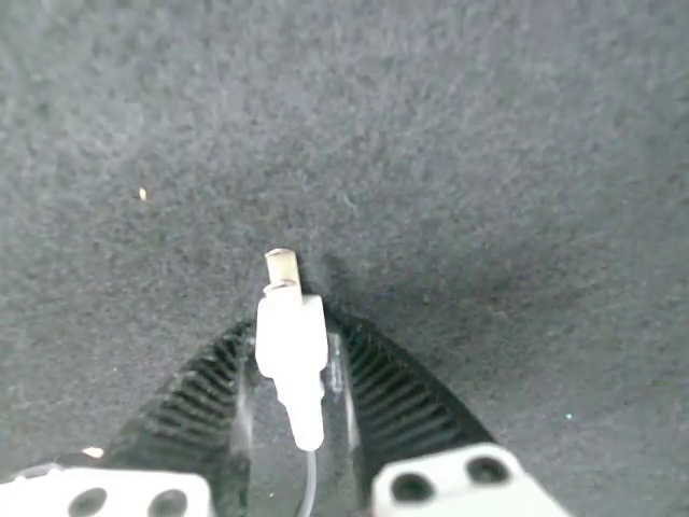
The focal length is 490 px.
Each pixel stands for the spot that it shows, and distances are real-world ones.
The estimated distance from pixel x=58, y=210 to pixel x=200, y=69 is 55mm.
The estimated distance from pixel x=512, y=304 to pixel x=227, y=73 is 97mm.
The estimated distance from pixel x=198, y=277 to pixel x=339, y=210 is 44mm.
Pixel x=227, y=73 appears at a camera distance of 107mm.
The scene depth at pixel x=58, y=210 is 127mm.
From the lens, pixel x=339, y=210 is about 124mm away.
